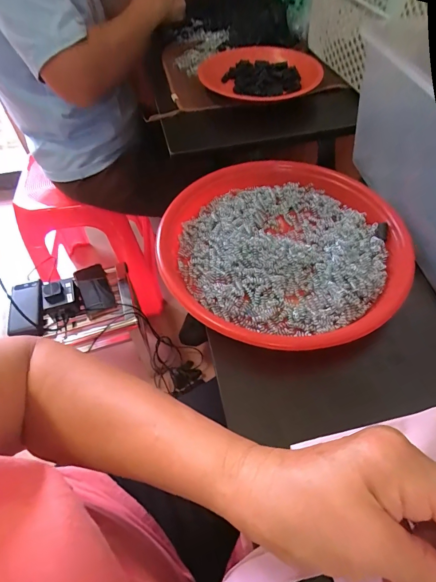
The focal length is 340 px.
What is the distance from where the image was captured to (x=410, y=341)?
12.77 inches

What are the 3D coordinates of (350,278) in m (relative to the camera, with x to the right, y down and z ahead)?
(0.123, -0.012, 0.318)

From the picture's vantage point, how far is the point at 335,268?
1.068 ft

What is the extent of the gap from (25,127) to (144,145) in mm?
259

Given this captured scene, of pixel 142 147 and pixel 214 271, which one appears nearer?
pixel 214 271

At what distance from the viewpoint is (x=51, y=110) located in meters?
0.677

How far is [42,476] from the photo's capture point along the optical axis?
20.1 cm

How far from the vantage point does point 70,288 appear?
0.841m

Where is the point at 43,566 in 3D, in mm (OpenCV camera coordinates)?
(-81, 128, 160)

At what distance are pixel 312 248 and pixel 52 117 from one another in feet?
2.062

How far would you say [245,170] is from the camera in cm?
40.6

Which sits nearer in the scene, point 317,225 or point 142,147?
point 317,225

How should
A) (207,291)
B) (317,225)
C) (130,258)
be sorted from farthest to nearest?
(130,258), (317,225), (207,291)

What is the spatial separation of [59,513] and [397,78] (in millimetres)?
476

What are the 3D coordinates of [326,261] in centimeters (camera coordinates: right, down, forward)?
(10.5, -2.9, 33.3)

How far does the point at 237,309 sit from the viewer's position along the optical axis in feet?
1.012

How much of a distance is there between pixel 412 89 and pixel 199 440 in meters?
0.408

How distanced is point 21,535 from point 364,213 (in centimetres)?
38.4

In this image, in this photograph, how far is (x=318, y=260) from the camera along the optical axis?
33.5cm

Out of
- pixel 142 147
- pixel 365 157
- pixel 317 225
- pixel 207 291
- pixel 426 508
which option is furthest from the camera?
pixel 142 147

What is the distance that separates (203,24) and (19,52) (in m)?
0.460

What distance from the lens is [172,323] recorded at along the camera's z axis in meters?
1.382

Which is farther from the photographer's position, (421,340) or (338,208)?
(338,208)
